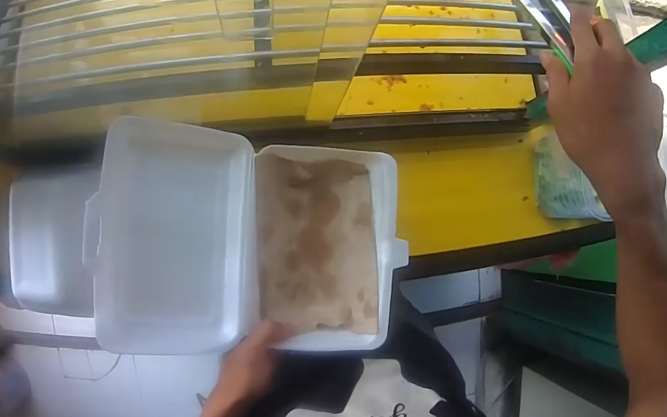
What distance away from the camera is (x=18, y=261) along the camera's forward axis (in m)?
0.37

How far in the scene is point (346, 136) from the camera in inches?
17.98

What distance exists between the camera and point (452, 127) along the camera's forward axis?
0.48 meters

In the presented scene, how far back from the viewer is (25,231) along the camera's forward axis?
37.3cm

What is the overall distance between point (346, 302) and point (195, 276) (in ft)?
0.47

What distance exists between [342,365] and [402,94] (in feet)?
0.97

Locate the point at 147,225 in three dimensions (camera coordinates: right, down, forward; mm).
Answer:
(-154, 17, 327)

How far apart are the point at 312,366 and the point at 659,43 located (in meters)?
0.41

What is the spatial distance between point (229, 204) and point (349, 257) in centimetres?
12.4

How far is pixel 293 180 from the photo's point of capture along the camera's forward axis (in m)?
0.39

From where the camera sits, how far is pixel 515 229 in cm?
51.2

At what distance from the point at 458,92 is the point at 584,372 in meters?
0.84

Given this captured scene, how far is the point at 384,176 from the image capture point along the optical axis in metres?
0.38

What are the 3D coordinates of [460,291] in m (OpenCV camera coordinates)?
(0.422, 0.282, 1.344)

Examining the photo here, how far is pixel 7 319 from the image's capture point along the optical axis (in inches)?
40.84

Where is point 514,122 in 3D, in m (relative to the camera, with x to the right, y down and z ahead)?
(0.237, -0.106, 0.502)

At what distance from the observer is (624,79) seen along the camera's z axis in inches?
8.73
